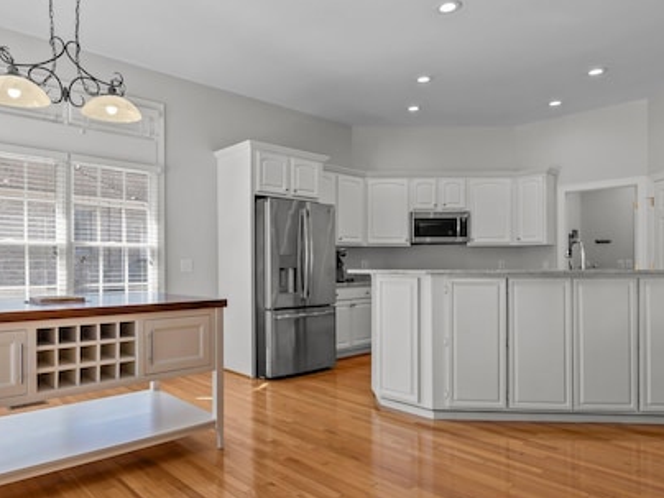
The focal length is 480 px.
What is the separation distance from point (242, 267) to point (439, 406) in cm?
237

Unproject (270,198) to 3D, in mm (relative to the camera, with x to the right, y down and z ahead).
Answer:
(-637, -509, 4835)

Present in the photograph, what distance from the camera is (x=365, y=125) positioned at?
6.94 meters

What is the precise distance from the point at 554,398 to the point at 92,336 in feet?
9.86

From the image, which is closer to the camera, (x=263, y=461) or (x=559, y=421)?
(x=263, y=461)

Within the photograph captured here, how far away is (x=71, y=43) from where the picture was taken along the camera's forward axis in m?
3.71

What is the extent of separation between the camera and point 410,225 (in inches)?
261

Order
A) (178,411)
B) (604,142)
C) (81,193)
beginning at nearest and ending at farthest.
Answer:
(178,411), (81,193), (604,142)

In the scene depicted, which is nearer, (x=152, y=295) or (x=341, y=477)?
(x=341, y=477)

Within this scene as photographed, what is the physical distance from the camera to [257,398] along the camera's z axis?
4.03 m

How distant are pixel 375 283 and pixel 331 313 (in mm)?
1526

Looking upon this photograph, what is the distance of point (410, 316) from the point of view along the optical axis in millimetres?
3616

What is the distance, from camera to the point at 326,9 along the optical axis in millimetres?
3697

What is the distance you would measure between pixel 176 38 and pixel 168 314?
2.59 metres

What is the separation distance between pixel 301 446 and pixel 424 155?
197 inches

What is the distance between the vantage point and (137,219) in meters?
4.57

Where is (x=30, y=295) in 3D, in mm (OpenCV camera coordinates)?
(-2567, 391, 3860)

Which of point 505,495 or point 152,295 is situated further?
point 152,295

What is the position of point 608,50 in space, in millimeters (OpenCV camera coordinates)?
(2436, -1764, 4626)

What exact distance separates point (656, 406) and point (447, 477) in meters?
1.79

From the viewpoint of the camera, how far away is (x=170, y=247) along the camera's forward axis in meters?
4.78

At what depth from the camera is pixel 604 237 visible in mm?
6580

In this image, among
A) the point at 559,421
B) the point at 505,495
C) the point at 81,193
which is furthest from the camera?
the point at 81,193
